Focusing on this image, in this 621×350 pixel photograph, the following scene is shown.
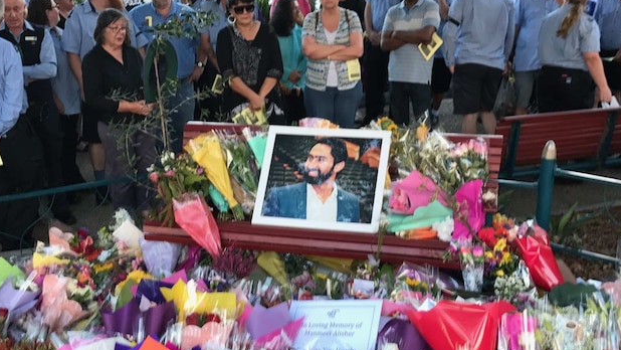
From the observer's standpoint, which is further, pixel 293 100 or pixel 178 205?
pixel 293 100

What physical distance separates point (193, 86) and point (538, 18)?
3290 mm

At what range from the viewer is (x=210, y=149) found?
2.96m

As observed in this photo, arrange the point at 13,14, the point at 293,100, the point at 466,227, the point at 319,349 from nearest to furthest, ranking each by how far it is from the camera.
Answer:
the point at 319,349
the point at 466,227
the point at 13,14
the point at 293,100

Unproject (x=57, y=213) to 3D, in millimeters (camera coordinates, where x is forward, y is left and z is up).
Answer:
(4759, 1903, -290)

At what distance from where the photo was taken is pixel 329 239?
281 cm

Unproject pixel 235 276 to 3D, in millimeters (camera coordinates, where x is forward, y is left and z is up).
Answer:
(2870, 341, -459)

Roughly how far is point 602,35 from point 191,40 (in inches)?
160

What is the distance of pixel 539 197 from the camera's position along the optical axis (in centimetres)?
350

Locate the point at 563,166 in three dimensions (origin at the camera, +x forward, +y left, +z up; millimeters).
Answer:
(4798, -1951, 66)

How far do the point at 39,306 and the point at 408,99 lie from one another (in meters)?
3.96

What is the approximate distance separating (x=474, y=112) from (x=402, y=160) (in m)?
2.77

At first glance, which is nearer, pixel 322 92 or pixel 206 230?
pixel 206 230

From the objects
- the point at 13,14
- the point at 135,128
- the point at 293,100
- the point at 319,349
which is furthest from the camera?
the point at 293,100

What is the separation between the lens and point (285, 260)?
118 inches

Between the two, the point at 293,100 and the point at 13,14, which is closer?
the point at 13,14

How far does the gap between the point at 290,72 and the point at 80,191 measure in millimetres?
2056

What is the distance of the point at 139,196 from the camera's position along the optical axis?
4.28 metres

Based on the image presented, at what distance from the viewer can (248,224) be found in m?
2.91

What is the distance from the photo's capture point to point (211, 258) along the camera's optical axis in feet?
9.82

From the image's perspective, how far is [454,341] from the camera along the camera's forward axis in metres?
1.99

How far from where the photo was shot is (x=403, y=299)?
2395mm

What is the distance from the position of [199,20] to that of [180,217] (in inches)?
64.1
